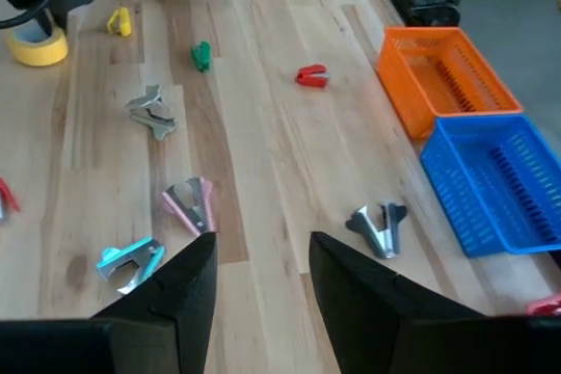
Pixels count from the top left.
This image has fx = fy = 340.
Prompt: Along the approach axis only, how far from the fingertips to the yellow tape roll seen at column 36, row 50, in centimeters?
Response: 32.3 cm

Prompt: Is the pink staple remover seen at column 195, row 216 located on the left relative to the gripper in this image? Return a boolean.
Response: true

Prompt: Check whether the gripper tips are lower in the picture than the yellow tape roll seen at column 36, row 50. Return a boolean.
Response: true

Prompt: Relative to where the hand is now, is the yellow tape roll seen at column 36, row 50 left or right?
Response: left

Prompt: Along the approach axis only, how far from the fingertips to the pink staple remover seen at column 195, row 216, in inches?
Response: 7.5 in

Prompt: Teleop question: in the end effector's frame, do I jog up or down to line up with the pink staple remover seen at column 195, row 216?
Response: down

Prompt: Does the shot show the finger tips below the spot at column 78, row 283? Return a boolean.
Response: false

